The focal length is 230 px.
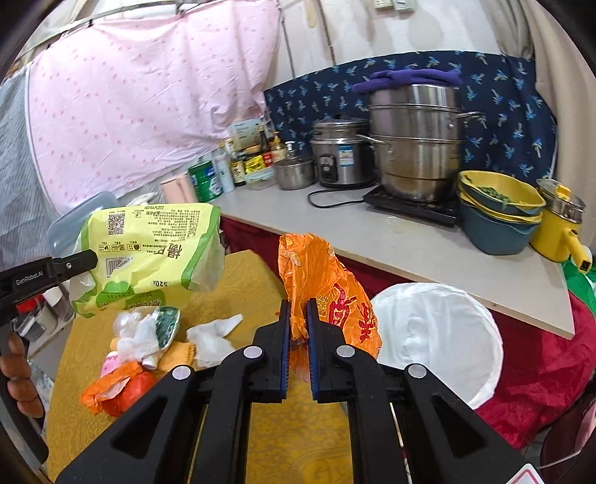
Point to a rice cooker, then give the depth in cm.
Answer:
(339, 153), 73.9 cm

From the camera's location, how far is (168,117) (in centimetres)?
81.4

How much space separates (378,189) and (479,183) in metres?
0.312

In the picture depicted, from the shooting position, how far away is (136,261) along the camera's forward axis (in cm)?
15.7

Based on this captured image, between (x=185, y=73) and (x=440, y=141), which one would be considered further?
(x=185, y=73)

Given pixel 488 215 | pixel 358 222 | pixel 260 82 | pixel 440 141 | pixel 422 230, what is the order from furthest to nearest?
1. pixel 260 82
2. pixel 358 222
3. pixel 422 230
4. pixel 440 141
5. pixel 488 215

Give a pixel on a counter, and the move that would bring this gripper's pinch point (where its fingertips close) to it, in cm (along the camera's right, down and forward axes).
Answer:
(410, 242), offset (24.8, -5.4, 35.0)

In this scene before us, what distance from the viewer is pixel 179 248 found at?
162 millimetres

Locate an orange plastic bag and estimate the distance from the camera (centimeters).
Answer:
[328, 294], 12.9 centimeters

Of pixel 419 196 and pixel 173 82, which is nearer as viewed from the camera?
pixel 419 196

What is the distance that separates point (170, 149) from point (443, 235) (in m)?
1.139

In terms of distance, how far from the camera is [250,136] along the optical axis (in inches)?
46.56

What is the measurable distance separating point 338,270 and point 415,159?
480 millimetres

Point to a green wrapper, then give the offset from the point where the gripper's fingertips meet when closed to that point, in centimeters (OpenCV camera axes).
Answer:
[168,324], offset (-24.4, 10.1, 23.3)

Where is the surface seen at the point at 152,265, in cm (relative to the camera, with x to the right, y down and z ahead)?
(-11.2, 1.2, 15.0)

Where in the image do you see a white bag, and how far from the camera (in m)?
(436, 331), 0.380 m

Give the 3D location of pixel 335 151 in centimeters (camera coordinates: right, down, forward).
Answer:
(12.5, -34.2, 74.1)

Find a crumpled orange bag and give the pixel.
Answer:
(119, 387)

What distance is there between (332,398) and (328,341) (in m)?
0.024

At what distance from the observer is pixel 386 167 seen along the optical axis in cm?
55.0

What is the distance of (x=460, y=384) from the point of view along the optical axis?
28.3cm

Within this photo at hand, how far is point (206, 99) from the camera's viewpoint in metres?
0.934

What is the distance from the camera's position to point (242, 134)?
1.151m
